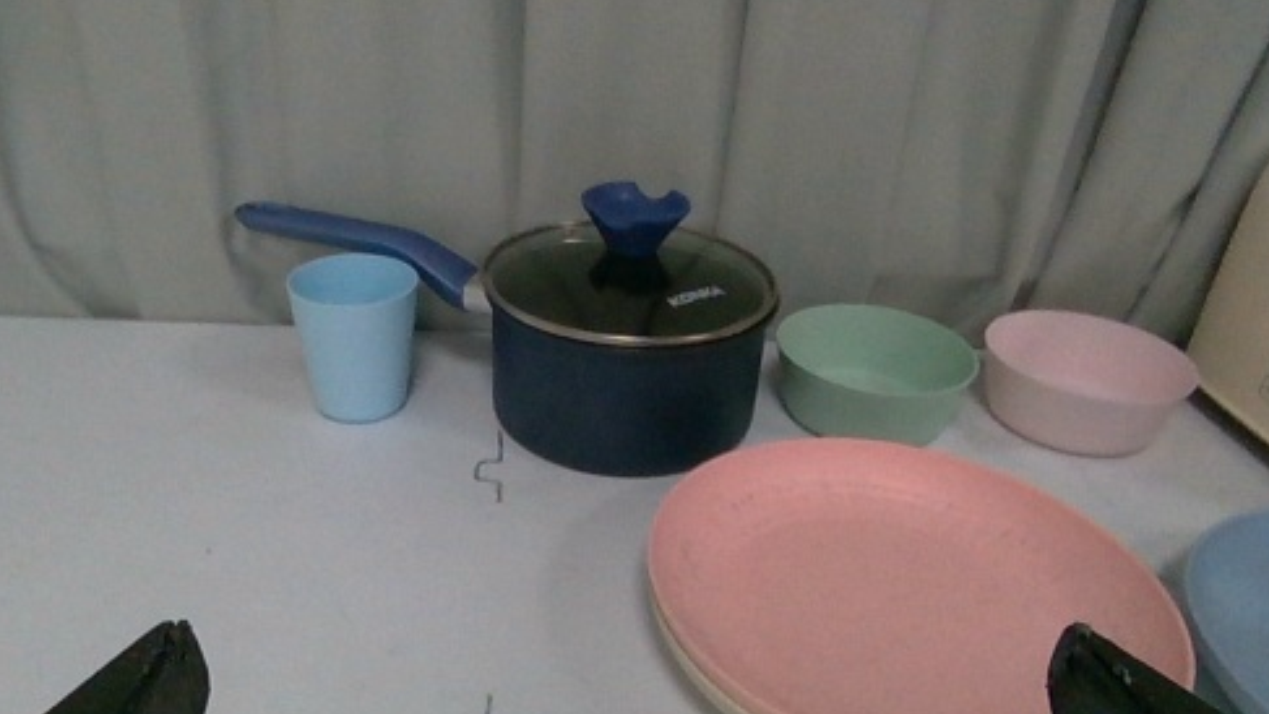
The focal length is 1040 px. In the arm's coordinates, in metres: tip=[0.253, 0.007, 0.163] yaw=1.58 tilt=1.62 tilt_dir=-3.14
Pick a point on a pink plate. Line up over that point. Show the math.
Pink plate: pixel (866, 600)
Going straight down, the gripper lands: below the picture
Error right in the picture ≈ 0.167 m
Error up in the picture ≈ 0.304 m
Picture right, in the arm's axes = (cos(yaw), sin(yaw)) = (cos(1.58), sin(1.58)) = (-0.009, 1.000)
Picture up, in the arm's axes = (-sin(yaw), cos(yaw)) = (-1.000, -0.009)
Move = error right · picture right + error up · picture up = 0.167 · (-0.009, 1.000) + 0.304 · (-1.000, -0.009) = (-0.306, 0.164) m
Target = tip + move = (0.253, 0.007) + (-0.306, 0.164) = (-0.053, 0.171) m
Distance to move = √((-0.306)² + 0.164²) = 0.347 m
Lined up to begin with (within 0.02 m)? 0.347 ≥ 0.02, so no
